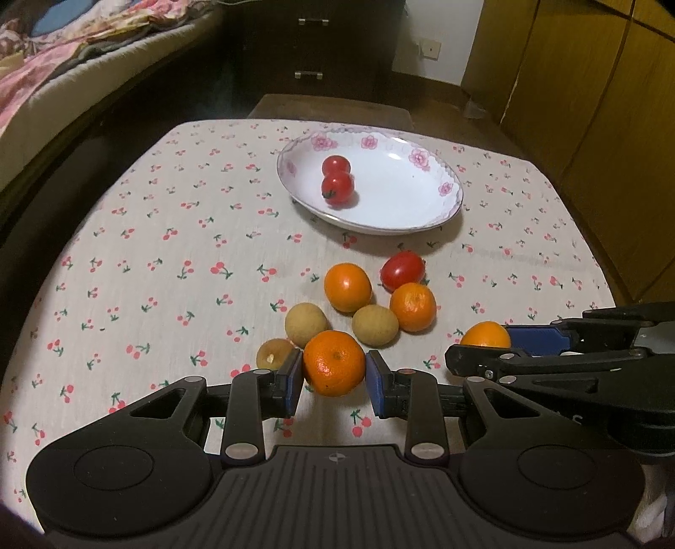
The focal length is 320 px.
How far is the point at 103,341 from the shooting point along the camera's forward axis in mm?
187

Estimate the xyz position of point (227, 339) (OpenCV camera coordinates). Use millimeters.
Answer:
(-76, 37, 207)

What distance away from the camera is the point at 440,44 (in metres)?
1.089

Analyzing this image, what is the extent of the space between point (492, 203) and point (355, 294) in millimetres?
245

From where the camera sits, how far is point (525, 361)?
11.8 centimetres

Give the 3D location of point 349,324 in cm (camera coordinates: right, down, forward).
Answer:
(1.0, 2.8, 22.7)

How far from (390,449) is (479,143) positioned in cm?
132.5

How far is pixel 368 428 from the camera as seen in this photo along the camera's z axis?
0.183m

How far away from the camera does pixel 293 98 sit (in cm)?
51.6

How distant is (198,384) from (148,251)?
202 mm

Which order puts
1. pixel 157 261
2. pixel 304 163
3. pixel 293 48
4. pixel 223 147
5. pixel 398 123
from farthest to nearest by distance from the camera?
1. pixel 293 48
2. pixel 398 123
3. pixel 223 147
4. pixel 304 163
5. pixel 157 261

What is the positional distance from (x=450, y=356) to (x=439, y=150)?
0.333m

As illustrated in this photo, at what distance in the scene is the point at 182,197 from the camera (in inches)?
11.44

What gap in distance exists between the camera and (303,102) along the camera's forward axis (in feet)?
1.655

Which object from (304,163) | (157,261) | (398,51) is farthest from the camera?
(398,51)

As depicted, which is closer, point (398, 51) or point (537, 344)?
point (537, 344)

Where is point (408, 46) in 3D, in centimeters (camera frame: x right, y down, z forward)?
(32.9, -108.9, 111.4)

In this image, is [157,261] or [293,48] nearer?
[157,261]

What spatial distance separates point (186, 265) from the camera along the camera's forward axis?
239 millimetres

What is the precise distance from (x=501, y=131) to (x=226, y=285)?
1.211 meters

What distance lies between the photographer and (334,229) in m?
0.284

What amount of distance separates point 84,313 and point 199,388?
0.637ft

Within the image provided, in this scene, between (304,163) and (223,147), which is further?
(223,147)
